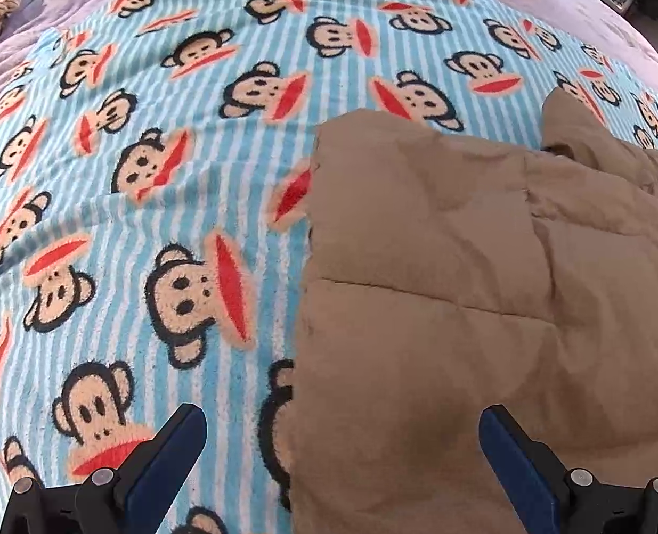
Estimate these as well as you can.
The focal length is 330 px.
please estimate depth for the tan quilted jacket located at (498, 295) Answer: 12.3 centimetres.
Quick one: the spot at (195, 120) nearer the lens than the spot at (523, 319)? Answer: No.
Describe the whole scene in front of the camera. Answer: A brown, seamed piece of fabric that looks like a garment lies on a blue and white striped blanket printed with cartoon monkey faces. Pale purple fabric shows along the top edges, and two dark gripper fingers reach in from the bottom.
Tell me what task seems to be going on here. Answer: Handling or folding a garment
I'd like the distance from the camera to the monkey-print striped blanket located at (124, 214). Answer: 19.9 centimetres.
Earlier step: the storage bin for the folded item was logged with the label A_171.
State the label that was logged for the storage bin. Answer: The storage bin was logged with the label A_171.
Next: the spot at (156, 329) or the spot at (224, 456), which is closer to the camera? Answer: The spot at (224, 456).
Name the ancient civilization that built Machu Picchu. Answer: Machu Picchu was built by the Inca civilization.
